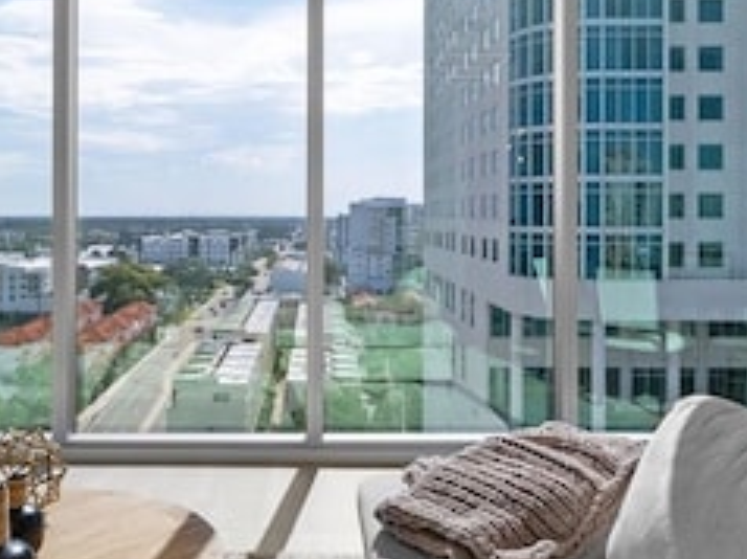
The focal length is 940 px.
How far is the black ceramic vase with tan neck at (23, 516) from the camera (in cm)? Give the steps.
Edge pixels: (26, 474), (33, 549)
Actual size ≈ 17.4 cm
Size in pixels = sqrt((33 - 26)^2 + (549 - 474)^2) = 75 px
Depth = focal length * actual size / size in pixels = 940 * 17.4 / 75 = 218.1 cm
